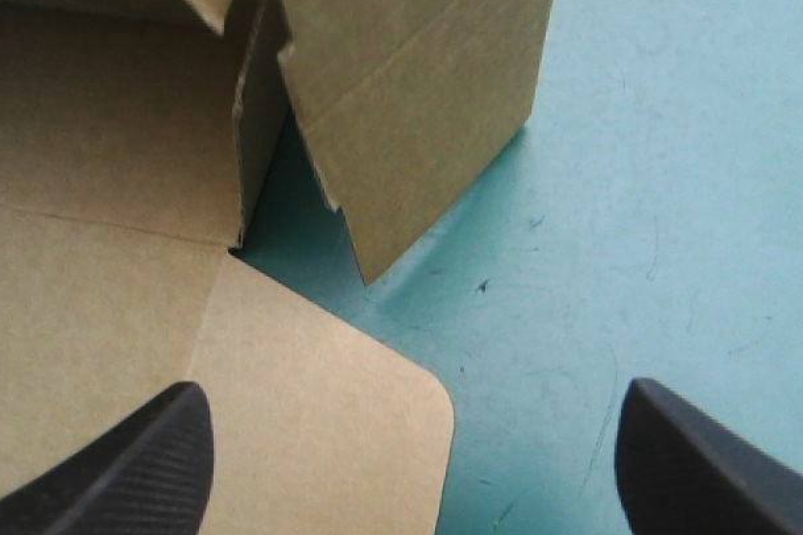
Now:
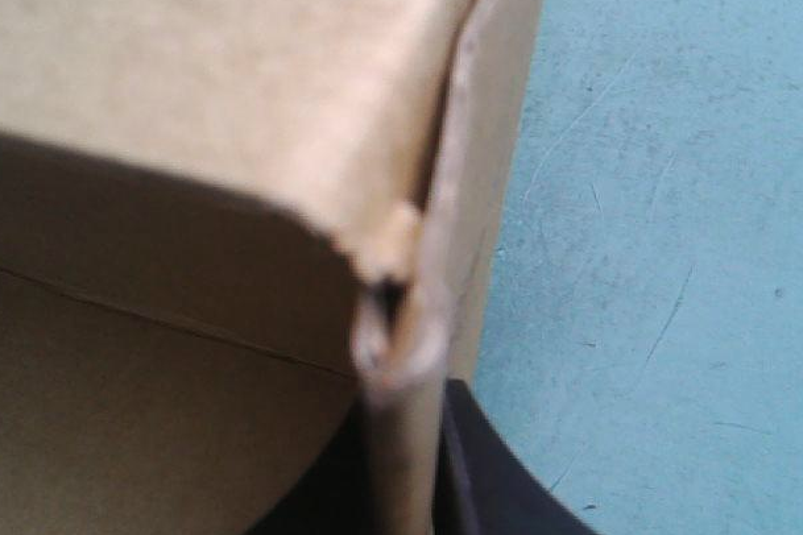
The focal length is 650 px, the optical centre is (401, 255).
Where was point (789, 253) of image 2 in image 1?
out of view
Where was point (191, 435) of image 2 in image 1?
[64, 97]
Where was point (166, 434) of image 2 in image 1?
[44, 100]
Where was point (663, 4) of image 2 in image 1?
out of view
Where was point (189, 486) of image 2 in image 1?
[70, 130]
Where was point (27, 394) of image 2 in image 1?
out of view
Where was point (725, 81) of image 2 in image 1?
out of view
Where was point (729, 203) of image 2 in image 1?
out of view
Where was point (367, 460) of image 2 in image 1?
on the gripper
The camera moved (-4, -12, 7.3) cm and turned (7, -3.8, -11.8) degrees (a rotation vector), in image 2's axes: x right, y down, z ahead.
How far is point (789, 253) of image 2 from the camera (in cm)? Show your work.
Match in image 1: out of view, so can't triangulate
Depth by eye ≈ 25.1 cm
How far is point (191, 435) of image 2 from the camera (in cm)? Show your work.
Match in image 1: (64, 97)
Lens distortion: small
Corrected for the turn = (64, 97) rotated by (-7, 3.8, 11.8) degrees = (154, 125)
Shift in y = 125 − 435 = -310 px
Pixels from centre = 125 − 255 = -130 px
Depth = (focal length × move down − pixels from centre × move ahead) ÷ shift = (650 × (-12) − (-130) × 7.3) ÷ (-310) = (-7800 − (-949)) ÷ (-310) = -6851 ÷ (-310) = 22.1 cm
